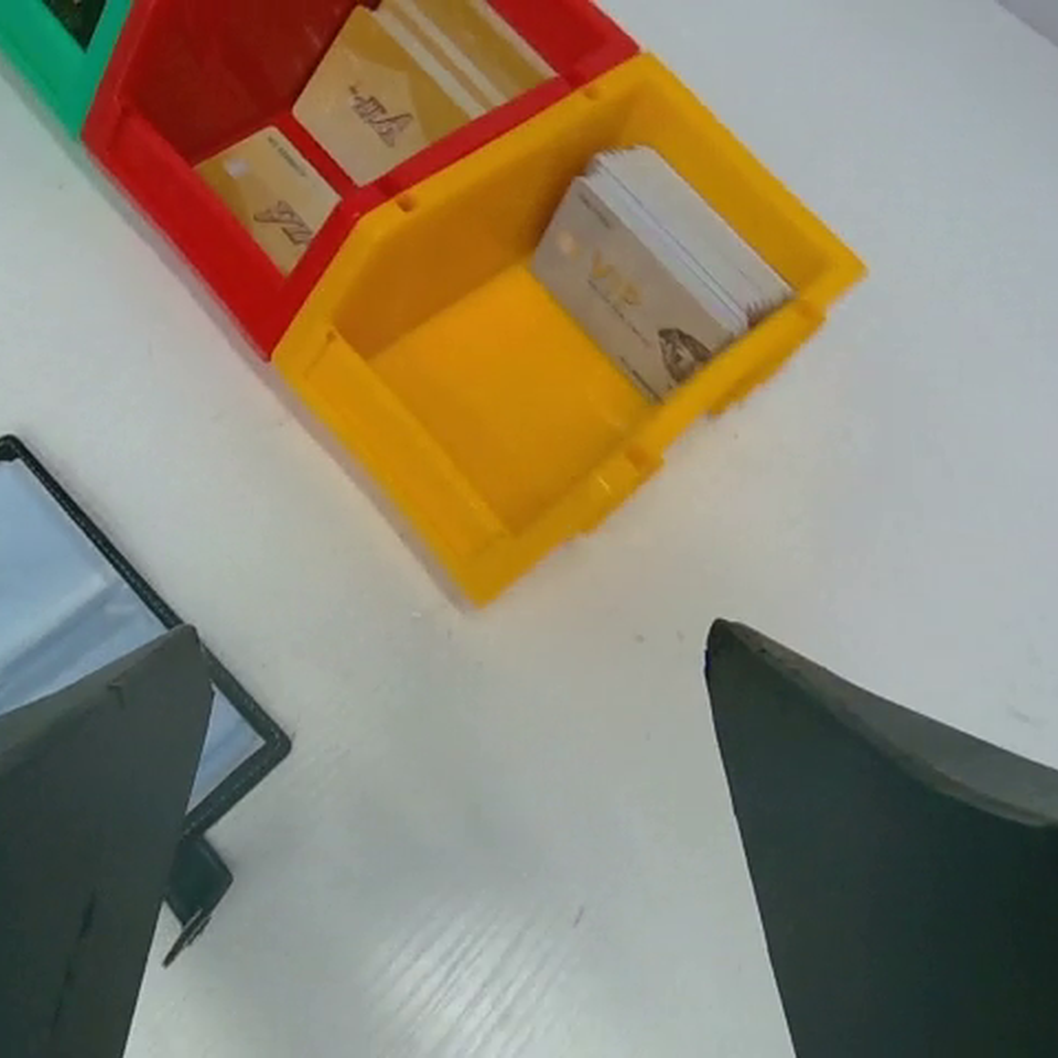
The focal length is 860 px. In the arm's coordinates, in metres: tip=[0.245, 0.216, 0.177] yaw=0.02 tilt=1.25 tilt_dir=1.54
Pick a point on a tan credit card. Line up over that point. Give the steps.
Tan credit card: pixel (373, 104)
Where the gripper would land: (400, 754)
Offset right in the image: about -0.019 m
Offset up in the image: about 0.264 m
Image right, in the arm's axes = (cos(yaw), sin(yaw)) = (cos(0.02), sin(0.02)) = (1.000, 0.020)
Image up, in the arm's axes = (-sin(yaw), cos(yaw)) = (-0.020, 1.000)
Move = offset right * image right + offset up * image up = -0.019 * (1.000, 0.020) + 0.264 * (-0.020, 1.000) = (-0.024, 0.264) m
Goal = tip + move = (0.245, 0.216) + (-0.024, 0.264) = (0.221, 0.480) m
Distance to move = sqrt((-0.024)^2 + 0.264^2) = 0.265 m
Lined up before the move (within 0.02 m)? 0.265 >= 0.02, so no
